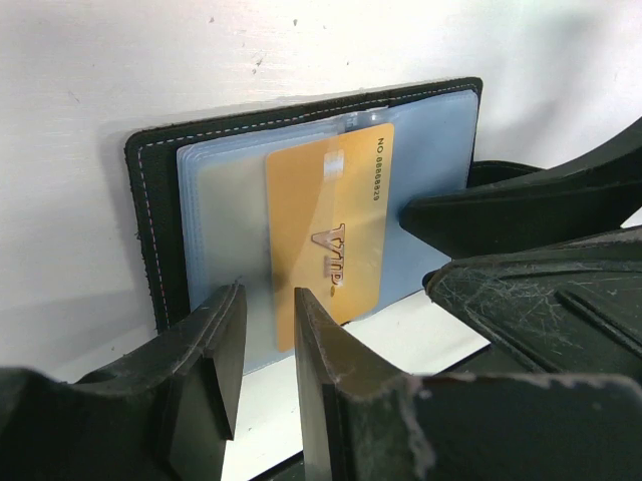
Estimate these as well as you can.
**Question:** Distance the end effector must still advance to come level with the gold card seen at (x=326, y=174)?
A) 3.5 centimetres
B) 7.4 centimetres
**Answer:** A

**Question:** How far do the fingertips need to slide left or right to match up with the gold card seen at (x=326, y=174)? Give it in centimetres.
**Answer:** Right by 2.0 centimetres.

